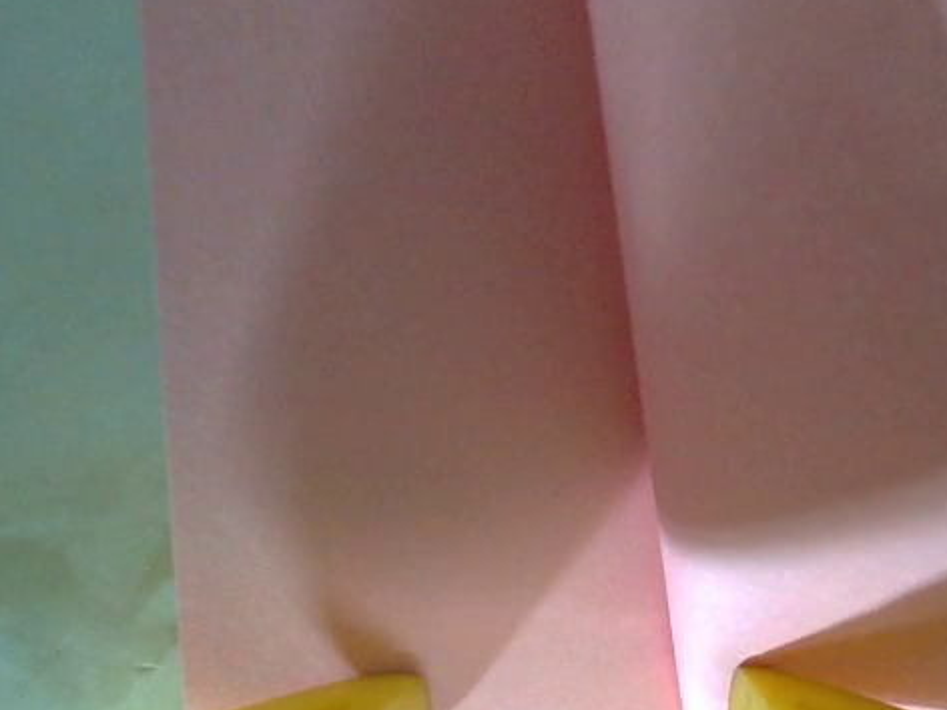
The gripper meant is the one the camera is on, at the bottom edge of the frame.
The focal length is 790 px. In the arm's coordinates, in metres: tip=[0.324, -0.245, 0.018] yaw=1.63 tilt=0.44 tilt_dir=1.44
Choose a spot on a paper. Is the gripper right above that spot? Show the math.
Paper: at (462, 157)
Spot straight below the gripper: (557, 683)
Gap right in the picture ≈ -0.007 m
Gap up in the picture ≈ 0.063 m
Picture right, in the arm's axes = (cos(yaw), sin(yaw)) = (cos(1.63), sin(1.63)) = (-0.059, 0.998)
Picture up, in the arm's axes = (-sin(yaw), cos(yaw)) = (-0.998, -0.059)
Move = gap right * picture right + gap up * picture up = -0.007 * (-0.059, 0.998) + 0.063 * (-0.998, -0.059) = (-0.062, -0.011) m
Goal = tip + move = (0.324, -0.245) + (-0.062, -0.011) = (0.262, -0.256) m
Length of the move = sqrt((-0.062)^2 + (-0.011)^2) = 0.063 m
Lined up (within 0.02 m)? 0.063 >= 0.02, so no
